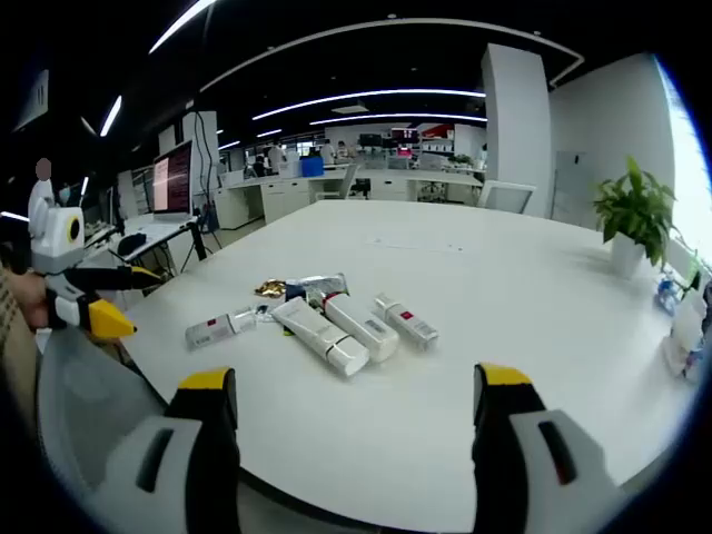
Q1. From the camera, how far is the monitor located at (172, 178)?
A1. around 55.0 cm

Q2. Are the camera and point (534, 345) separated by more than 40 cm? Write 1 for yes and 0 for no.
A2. 0

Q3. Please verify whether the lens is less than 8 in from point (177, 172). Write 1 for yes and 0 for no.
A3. 0

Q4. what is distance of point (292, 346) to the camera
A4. around 31.1 cm

